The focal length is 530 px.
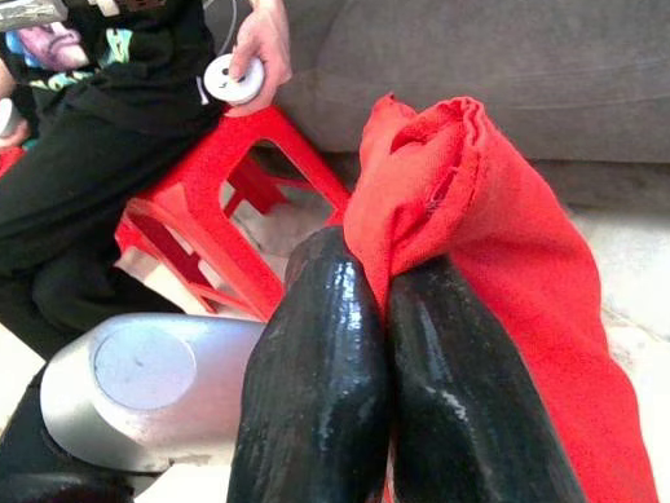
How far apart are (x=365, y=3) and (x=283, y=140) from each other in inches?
9.66

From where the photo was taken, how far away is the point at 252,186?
1215 millimetres

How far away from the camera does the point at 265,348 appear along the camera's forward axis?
0.206 feet

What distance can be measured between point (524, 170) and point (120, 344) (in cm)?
25.7

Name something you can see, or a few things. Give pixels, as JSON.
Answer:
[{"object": "red stool", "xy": [228, 207]}]

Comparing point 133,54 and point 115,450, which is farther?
point 133,54

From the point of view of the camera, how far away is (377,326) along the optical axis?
0.063 m

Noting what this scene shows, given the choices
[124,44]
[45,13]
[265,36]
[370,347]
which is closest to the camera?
[370,347]

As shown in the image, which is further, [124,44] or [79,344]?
[124,44]

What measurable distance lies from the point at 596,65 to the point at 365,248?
0.634 metres

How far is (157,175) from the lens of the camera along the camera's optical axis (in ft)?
2.668

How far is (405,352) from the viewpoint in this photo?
60 millimetres

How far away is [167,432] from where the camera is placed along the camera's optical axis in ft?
0.915

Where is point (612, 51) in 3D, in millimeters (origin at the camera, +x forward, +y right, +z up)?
(578, 306, 221)

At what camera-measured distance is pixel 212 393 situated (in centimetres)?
29.3

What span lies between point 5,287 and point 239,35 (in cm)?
50.9

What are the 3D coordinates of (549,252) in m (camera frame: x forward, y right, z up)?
(0.113, 0.046, 0.000)

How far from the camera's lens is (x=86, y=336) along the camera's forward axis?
0.293m
